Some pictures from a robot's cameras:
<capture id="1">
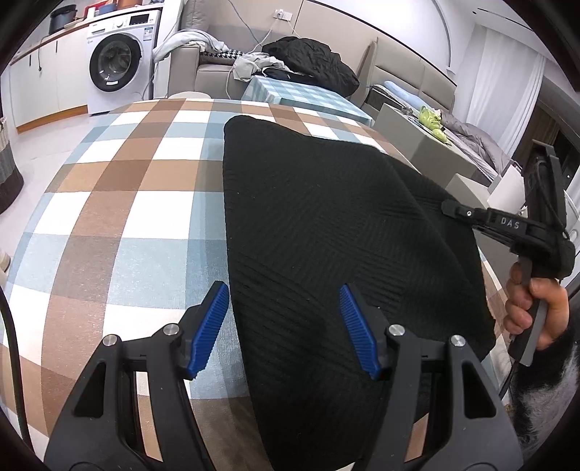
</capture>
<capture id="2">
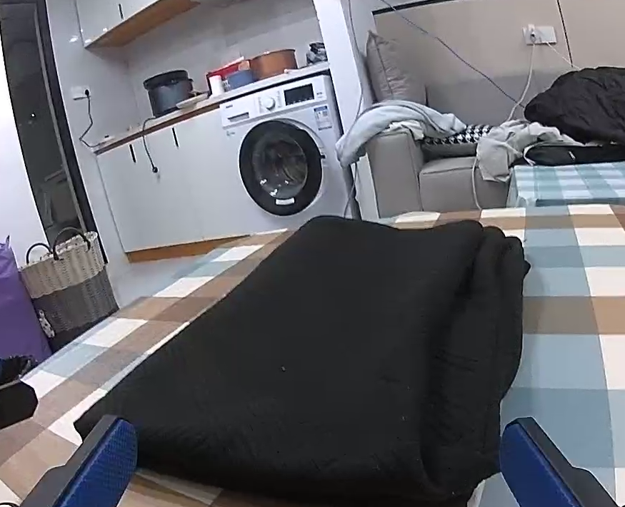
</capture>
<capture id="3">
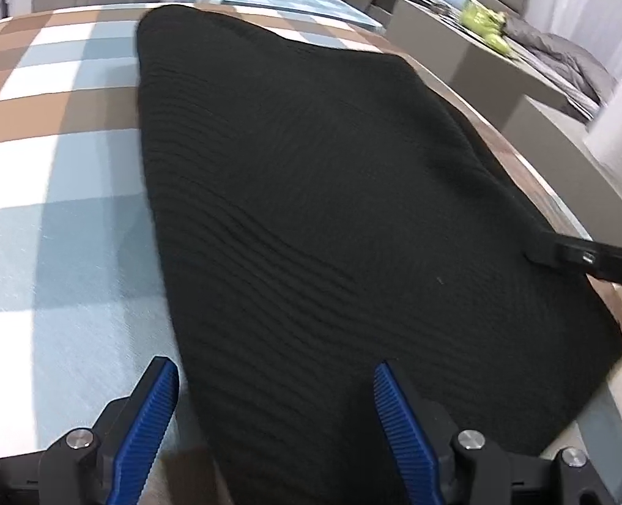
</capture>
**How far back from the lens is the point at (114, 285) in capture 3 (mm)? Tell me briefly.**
Somewhere near 174 millimetres.

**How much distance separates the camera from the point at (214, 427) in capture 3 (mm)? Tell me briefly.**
114 millimetres from the camera.

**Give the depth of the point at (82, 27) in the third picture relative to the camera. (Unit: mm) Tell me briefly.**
Somewhere near 379 millimetres.

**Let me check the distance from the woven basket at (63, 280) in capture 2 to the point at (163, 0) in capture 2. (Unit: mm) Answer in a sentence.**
It's about 2301 millimetres.

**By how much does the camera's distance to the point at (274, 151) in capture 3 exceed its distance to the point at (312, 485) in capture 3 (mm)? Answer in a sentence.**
The point at (274, 151) in capture 3 is 91 millimetres farther back.

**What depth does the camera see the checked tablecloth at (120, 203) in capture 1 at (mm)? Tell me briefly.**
Close to 224 millimetres.

